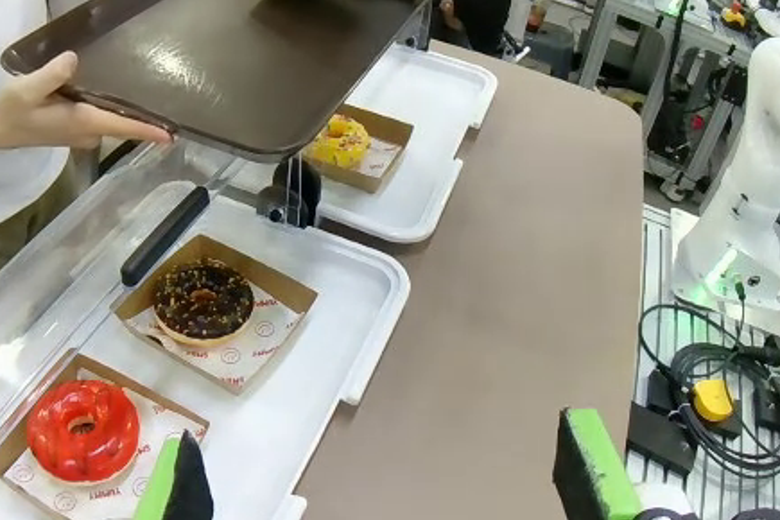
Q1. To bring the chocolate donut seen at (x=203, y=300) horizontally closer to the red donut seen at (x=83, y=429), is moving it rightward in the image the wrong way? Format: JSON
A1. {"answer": "yes"}

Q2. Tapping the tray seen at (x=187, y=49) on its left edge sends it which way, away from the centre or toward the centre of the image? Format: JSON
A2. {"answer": "toward the centre"}

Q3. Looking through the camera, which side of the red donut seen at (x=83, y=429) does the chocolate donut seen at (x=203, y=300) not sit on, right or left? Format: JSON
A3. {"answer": "left"}

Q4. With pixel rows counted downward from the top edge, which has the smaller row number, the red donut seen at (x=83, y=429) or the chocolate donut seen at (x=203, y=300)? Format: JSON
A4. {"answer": "the chocolate donut"}

